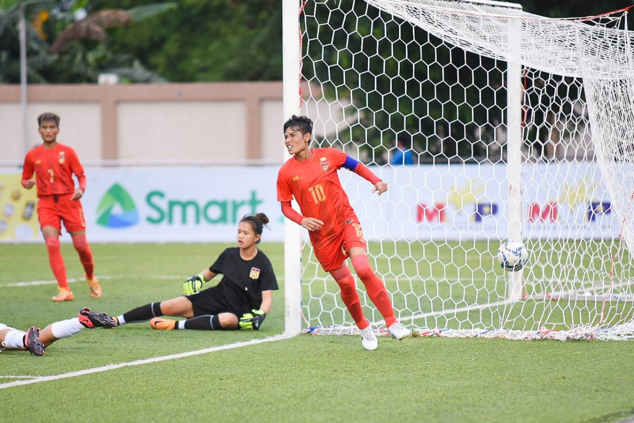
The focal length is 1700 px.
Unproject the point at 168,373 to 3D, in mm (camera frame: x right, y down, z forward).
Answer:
(-943, 1027, 10789)

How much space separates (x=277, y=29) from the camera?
55844 millimetres

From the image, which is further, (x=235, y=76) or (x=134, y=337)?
(x=235, y=76)

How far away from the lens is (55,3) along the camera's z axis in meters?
56.7

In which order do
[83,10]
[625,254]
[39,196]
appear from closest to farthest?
[625,254], [39,196], [83,10]

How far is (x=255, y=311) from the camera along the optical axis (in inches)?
569

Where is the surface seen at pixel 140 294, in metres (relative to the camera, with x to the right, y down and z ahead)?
(-1.99, 0.94, 19.22)

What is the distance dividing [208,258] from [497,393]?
18.2 metres

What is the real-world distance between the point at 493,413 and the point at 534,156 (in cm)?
1067

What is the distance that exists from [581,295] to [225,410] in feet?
31.1

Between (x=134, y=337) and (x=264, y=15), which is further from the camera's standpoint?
(x=264, y=15)

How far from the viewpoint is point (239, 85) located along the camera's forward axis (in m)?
50.5

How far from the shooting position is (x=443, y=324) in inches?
593

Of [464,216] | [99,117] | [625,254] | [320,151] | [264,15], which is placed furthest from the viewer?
[264,15]

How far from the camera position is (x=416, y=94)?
3812cm

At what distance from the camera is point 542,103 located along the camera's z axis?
20234 millimetres

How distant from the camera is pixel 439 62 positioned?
35.4 meters

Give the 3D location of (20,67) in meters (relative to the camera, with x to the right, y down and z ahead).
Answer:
(-10.01, -4.86, 57.41)

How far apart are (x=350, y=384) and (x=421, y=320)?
18.2ft

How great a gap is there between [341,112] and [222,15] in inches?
1170

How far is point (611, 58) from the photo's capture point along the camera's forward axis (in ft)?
48.2

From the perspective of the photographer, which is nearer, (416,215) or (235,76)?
(416,215)

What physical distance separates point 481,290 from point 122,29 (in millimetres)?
57001
